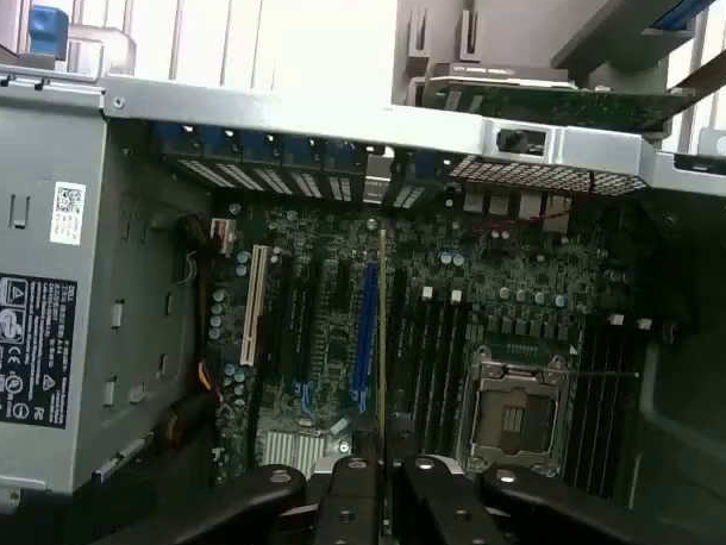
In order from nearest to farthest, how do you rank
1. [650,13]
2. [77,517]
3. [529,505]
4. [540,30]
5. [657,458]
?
1. [529,505]
2. [77,517]
3. [650,13]
4. [657,458]
5. [540,30]

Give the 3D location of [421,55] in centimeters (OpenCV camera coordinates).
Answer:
(4.2, -15.3, 33.3)

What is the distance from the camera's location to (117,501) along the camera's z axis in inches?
8.60

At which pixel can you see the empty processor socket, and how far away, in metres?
(512, 414), 0.347 metres

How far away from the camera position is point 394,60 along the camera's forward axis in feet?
1.161

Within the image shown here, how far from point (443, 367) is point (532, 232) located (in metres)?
0.120

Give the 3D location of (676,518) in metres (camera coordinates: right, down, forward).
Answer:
(0.203, 0.159, 0.299)

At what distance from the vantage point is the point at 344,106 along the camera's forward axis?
195 millimetres

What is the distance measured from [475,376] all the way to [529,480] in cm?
25.6

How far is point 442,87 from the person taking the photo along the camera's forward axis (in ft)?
0.956

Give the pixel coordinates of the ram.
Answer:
(382, 348)

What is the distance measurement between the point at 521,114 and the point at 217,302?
25.1 cm

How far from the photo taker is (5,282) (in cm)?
19.9

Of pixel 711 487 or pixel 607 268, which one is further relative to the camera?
pixel 607 268

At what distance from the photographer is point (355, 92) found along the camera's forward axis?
0.356 metres

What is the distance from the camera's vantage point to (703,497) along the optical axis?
0.278 metres

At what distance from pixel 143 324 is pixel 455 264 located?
20.9 centimetres

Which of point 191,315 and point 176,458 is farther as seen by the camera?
point 191,315

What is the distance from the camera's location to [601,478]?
13.69 inches
